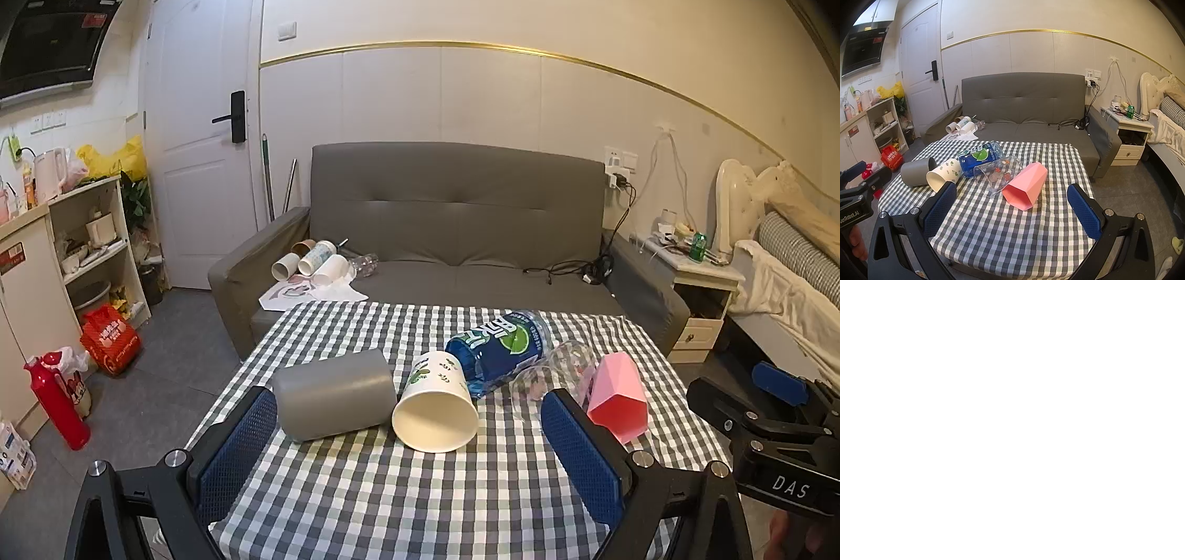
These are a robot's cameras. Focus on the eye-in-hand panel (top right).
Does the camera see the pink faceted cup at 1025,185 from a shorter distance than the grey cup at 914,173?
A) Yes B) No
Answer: A
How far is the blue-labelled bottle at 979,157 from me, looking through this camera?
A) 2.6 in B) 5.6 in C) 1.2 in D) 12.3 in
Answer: D
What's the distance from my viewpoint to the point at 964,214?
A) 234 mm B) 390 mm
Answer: A
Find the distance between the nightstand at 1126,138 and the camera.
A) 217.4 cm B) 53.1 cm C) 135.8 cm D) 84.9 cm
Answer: D
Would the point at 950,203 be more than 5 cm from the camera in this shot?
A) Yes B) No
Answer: A
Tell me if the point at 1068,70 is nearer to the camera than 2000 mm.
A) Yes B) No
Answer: A
